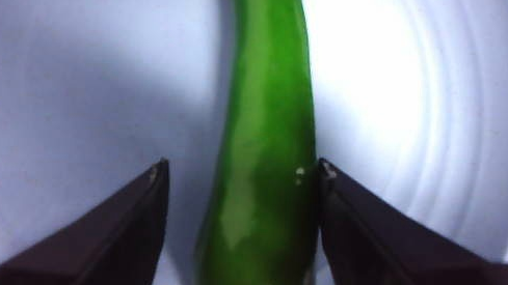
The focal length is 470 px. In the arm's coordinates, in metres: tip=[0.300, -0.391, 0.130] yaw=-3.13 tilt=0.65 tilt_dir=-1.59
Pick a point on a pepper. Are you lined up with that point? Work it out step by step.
Pepper: at (261, 132)
Spot straight below the gripper: (242, 175)
Error right in the picture ≈ 0.006 m
Error up in the picture ≈ 0.011 m
Picture right, in the arm's axes = (cos(yaw), sin(yaw)) = (cos(-3.13), sin(-3.13)) = (-1.000, -0.012)
Picture up, in the arm's axes = (-sin(yaw), cos(yaw)) = (0.012, -1.000)
Move = error right × picture right + error up × picture up = 0.006 × (-1.000, -0.012) + 0.011 × (0.012, -1.000) = (-0.006, -0.011) m
Goal = tip + move = (0.300, -0.391) + (-0.006, -0.011) = (0.294, -0.402) m
Distance to move = √((-0.006)² + (-0.011)²) = 0.013 m
Lined up (within 0.02 m)? 0.013 < 0.02, so yes
